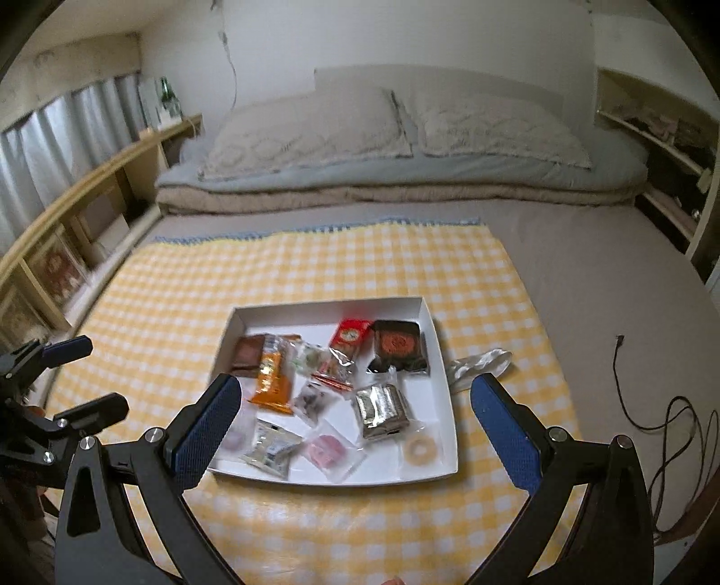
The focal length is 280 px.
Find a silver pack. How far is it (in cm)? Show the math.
Position in the image: (383, 407)
Edges: (357, 415), (404, 404)
Size in the image = sqrt((404 - 357)**2 + (415 - 404)**2) = 48 px
Actual size ~ 5.9 cm
Distance = focal length * actual size / size in the image = 280 * 5.9 / 48 = 34.4 cm
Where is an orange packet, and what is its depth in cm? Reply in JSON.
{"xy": [269, 378], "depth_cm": 36.7}
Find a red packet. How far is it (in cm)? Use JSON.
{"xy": [351, 338], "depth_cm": 40.8}
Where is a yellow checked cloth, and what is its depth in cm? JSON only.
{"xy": [179, 288], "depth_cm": 56.0}
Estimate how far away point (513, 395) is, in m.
0.33
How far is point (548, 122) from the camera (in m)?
0.72
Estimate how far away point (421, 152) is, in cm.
75.1
